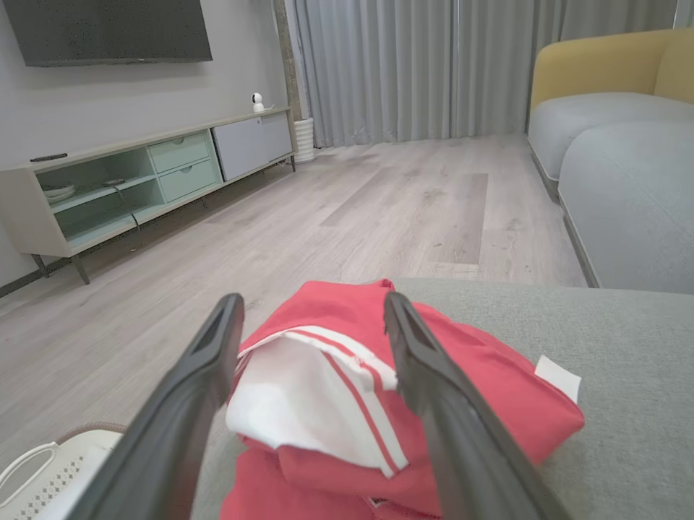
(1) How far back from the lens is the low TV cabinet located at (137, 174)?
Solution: 165.5 cm.
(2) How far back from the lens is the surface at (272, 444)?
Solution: 16.8 cm.
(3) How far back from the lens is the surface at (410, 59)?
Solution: 325.6 cm.
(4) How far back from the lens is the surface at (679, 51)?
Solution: 186.7 cm.
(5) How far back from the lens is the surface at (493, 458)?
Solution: 5.8 cm.
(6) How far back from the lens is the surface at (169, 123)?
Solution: 207.2 cm.
